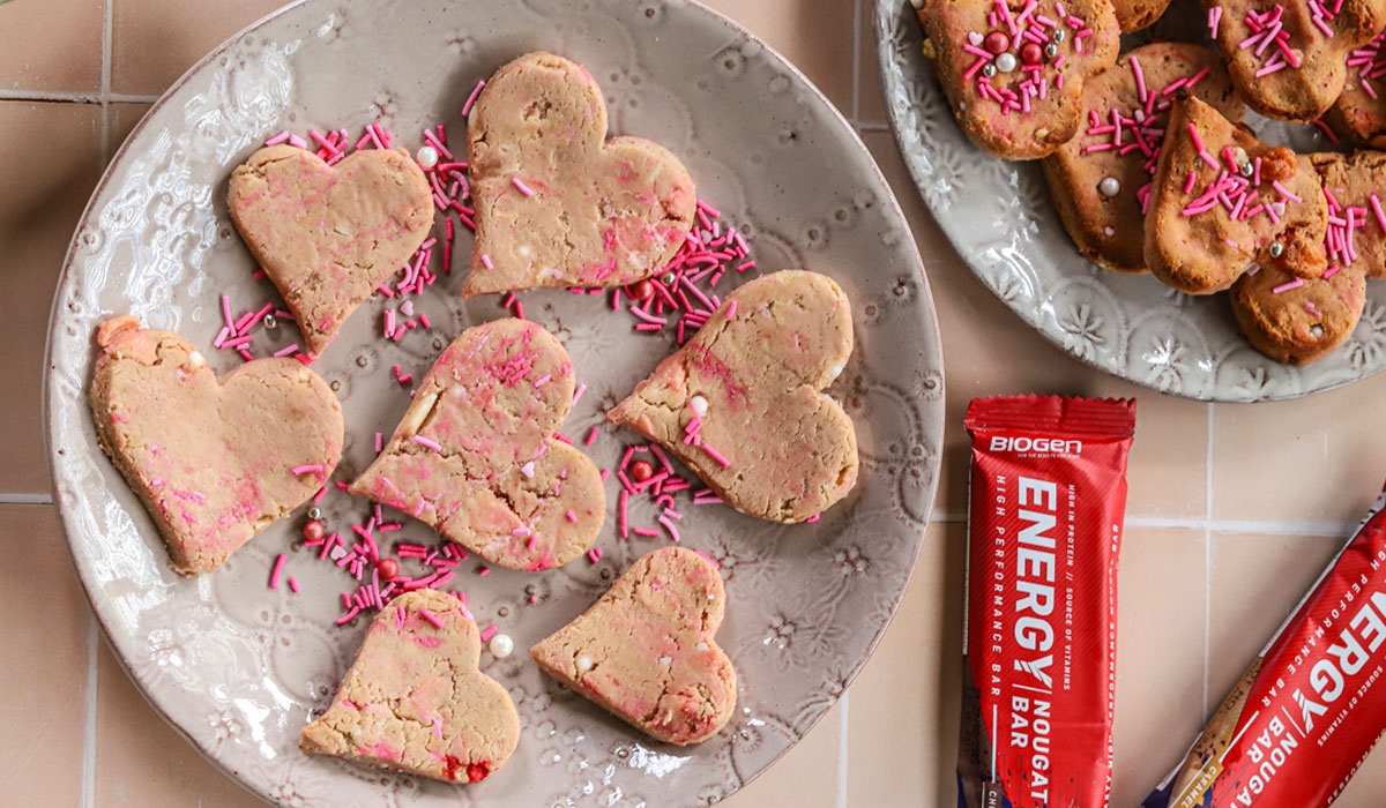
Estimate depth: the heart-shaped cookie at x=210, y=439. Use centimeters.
Approx. 40.4cm
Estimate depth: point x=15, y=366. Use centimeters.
Approx. 42.9cm
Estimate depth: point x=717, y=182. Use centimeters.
Approx. 42.2cm
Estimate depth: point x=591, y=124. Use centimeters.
Approx. 41.0cm
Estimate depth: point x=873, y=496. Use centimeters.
Approx. 42.3cm
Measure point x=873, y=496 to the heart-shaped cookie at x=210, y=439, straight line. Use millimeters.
Approx. 190mm
